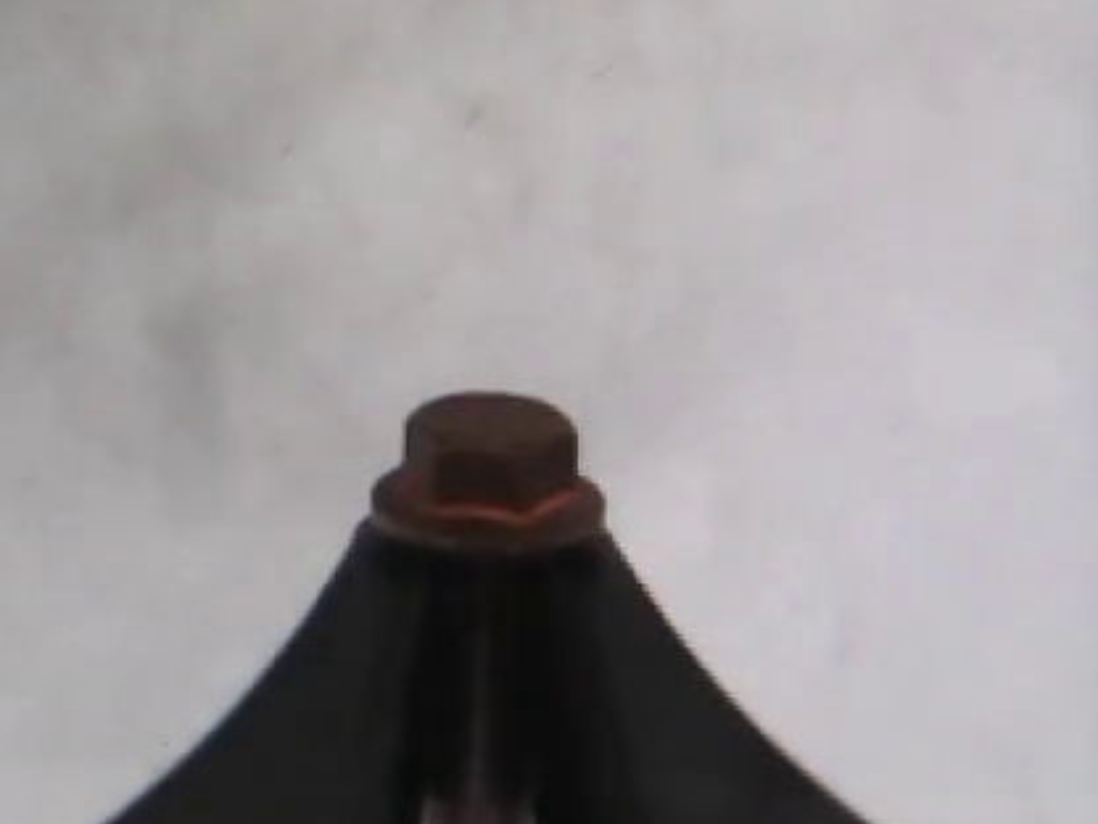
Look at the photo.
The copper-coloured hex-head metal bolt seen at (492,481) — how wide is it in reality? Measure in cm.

1.7 cm

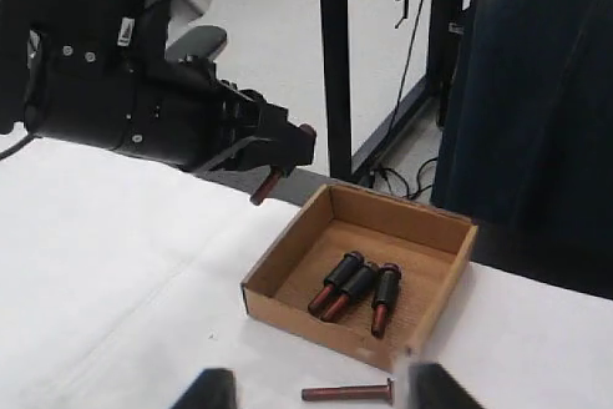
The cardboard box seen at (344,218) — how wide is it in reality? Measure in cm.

15.5 cm

